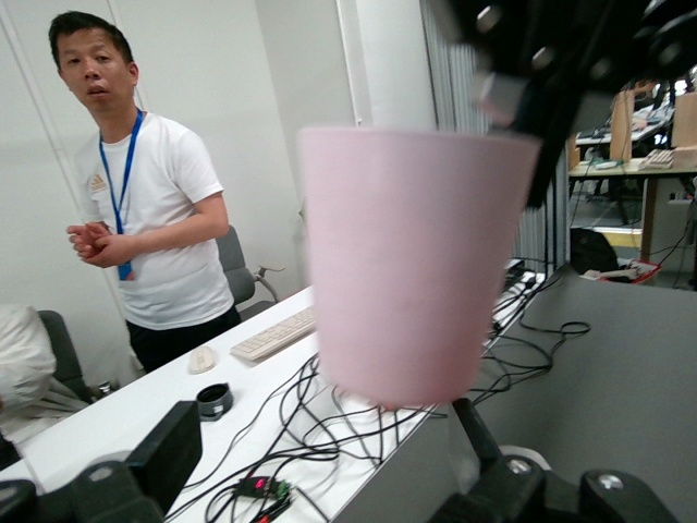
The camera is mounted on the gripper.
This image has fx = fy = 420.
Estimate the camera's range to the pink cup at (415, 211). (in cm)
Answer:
The pink cup at (415, 211) sits 11.8cm from the camera.
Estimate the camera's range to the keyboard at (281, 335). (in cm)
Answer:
The keyboard at (281, 335) sits 113.6cm from the camera.
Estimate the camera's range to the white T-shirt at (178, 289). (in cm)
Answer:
The white T-shirt at (178, 289) sits 120.9cm from the camera.
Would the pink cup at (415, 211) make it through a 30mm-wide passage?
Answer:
no
